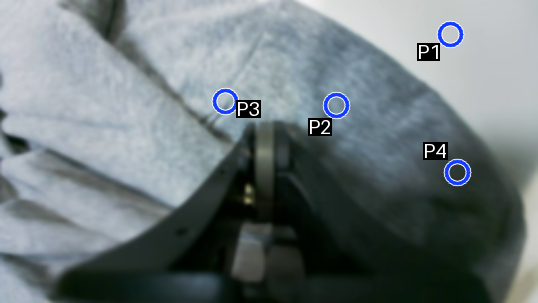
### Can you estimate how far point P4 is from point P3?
121 mm

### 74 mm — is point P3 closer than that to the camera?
Nope

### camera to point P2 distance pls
114 mm

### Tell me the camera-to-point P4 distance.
108 mm

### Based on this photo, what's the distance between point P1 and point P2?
66 mm

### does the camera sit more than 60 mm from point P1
Yep

